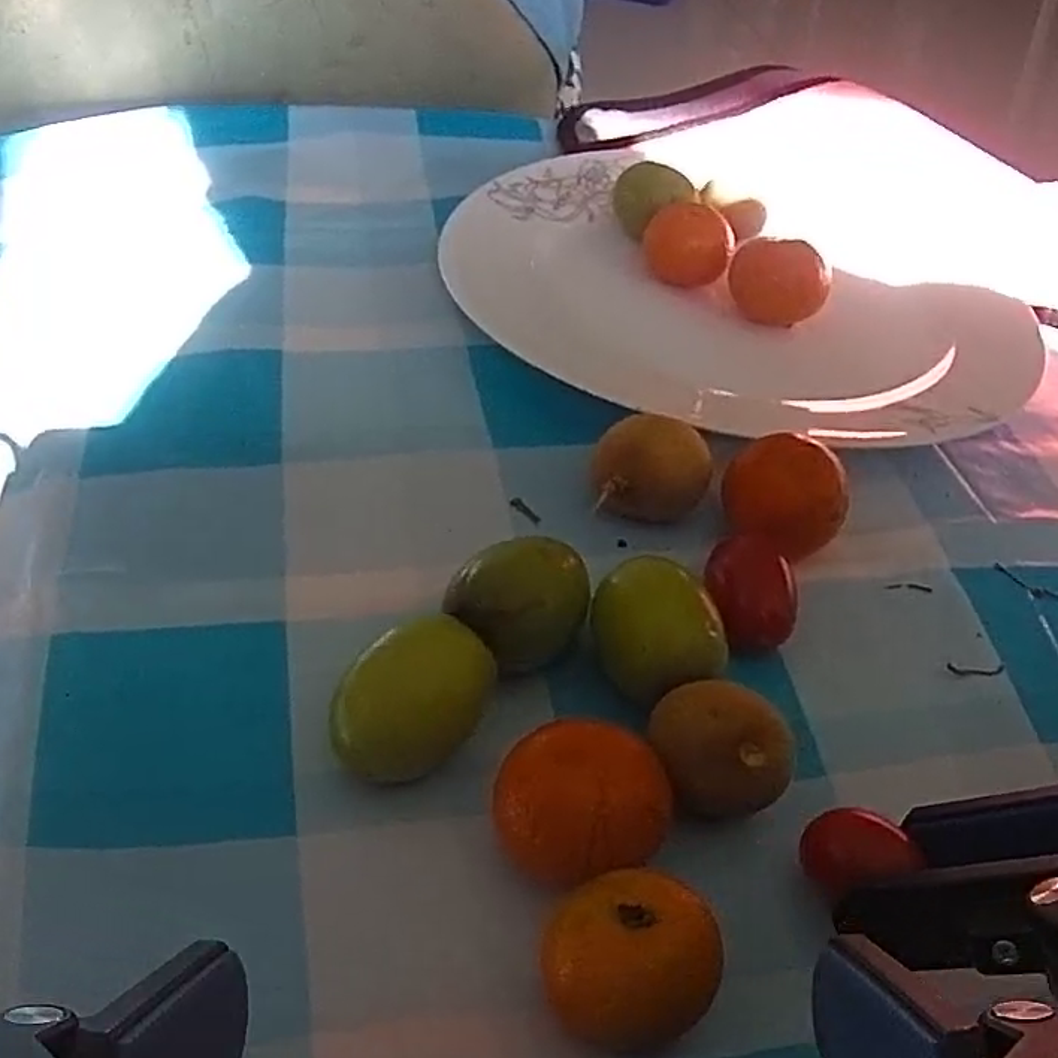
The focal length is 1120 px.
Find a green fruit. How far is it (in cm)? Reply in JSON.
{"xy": [405, 704], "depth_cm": 21.4}
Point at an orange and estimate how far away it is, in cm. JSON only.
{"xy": [629, 948], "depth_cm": 18.1}
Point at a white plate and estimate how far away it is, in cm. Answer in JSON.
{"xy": [538, 259], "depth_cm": 35.5}
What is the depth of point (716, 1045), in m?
0.195
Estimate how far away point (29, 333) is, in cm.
32.8
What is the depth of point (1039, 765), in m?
0.241
